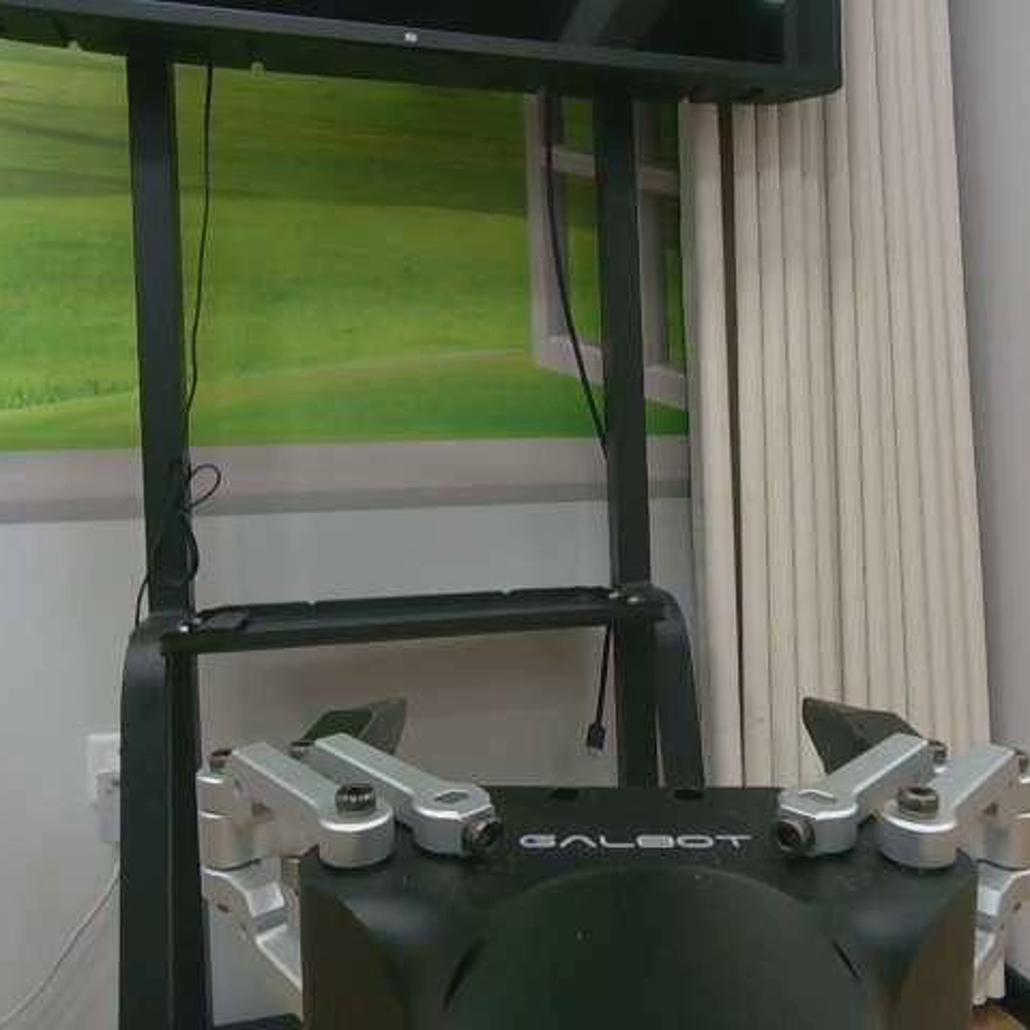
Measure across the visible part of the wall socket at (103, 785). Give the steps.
Actual span ≈ 13.0 cm
Edge pixels: (103, 734), (103, 842)
Span in the image = 842 - 734 = 108 px
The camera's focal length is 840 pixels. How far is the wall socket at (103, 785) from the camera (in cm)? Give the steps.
Distance = focal length × actual span / span in the image = 840 × 13.0 / 108 = 101.1 cm
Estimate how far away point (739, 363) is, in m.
1.022
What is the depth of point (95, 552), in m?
1.012
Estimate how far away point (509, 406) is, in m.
1.109
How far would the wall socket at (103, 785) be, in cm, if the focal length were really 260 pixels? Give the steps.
Distance = focal length × actual span / span in the image = 260 × 13.0 / 108 = 31.3 cm
